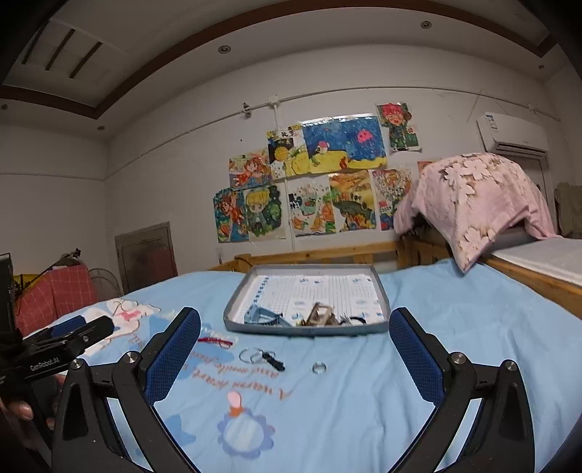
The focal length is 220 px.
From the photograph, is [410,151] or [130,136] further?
[130,136]

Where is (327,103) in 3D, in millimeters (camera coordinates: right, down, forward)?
(234, -960, 1282)

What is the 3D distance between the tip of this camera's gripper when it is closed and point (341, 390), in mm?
202

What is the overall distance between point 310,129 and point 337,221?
2.077 feet

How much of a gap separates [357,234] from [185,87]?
6.381 feet

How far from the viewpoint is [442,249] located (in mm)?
775

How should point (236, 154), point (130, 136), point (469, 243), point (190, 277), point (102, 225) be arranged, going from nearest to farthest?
point (469, 243) < point (190, 277) < point (236, 154) < point (130, 136) < point (102, 225)

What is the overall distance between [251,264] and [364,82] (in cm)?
149.1

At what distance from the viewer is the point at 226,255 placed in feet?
5.126

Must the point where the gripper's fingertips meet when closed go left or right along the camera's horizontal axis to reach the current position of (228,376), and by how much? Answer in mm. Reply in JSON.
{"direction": "left", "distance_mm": 102}

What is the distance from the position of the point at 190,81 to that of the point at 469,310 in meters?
2.288

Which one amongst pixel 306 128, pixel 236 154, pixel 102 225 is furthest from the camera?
pixel 102 225

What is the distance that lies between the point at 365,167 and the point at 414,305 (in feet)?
3.522

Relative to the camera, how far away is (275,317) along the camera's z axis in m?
0.452

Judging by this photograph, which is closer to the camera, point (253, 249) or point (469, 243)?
point (469, 243)

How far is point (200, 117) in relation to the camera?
1499 millimetres

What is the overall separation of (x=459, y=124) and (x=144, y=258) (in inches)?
112.29

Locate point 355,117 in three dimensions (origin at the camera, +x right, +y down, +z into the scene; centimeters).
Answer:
(40.7, -84.0, 125.4)

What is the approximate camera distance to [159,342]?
7.0 cm

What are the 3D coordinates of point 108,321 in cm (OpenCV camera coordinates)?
(-16.9, 7.0, 14.4)

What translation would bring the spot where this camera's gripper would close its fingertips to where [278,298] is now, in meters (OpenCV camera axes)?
(-0.038, 0.094, 0.417)

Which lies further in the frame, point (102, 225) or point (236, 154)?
point (102, 225)

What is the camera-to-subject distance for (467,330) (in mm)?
249

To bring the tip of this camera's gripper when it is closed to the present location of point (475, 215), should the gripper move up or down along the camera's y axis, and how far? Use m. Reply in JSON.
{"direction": "up", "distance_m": 0.122}

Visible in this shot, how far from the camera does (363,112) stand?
123.8 centimetres

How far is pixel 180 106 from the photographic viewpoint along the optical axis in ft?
5.050

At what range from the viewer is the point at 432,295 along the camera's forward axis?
0.426 meters
